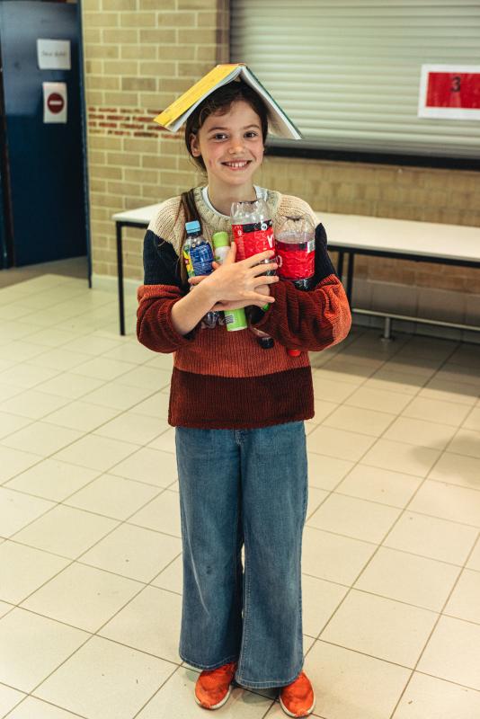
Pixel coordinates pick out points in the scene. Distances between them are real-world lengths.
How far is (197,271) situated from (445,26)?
4.12 meters

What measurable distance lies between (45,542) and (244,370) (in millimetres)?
1556

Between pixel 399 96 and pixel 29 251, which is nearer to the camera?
pixel 399 96

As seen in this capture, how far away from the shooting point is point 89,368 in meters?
4.96

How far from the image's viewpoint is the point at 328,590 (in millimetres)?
2854

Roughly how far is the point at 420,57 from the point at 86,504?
370cm

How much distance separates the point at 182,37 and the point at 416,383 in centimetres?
307

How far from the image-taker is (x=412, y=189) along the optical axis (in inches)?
216

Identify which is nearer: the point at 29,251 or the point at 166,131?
the point at 166,131

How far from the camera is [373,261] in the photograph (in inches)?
228

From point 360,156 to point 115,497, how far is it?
10.5ft

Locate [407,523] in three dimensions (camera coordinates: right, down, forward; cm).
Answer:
(69, 67, 329)

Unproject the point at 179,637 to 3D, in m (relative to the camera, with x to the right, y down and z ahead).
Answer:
(-0.19, 0.89, 2.58)

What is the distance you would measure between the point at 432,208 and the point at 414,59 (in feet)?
3.20

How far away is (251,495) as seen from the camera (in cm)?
205

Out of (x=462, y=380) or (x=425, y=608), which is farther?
(x=462, y=380)

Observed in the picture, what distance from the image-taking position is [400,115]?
5.45 meters

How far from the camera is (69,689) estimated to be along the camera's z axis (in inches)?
93.4

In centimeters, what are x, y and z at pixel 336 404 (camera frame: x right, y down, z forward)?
(54, 25, 447)

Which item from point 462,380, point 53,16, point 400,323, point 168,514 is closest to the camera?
point 168,514

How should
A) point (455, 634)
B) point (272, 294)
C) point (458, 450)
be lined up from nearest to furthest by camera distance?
point (272, 294)
point (455, 634)
point (458, 450)

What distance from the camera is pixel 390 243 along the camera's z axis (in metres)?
4.78

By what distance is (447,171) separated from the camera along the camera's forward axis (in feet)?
17.5
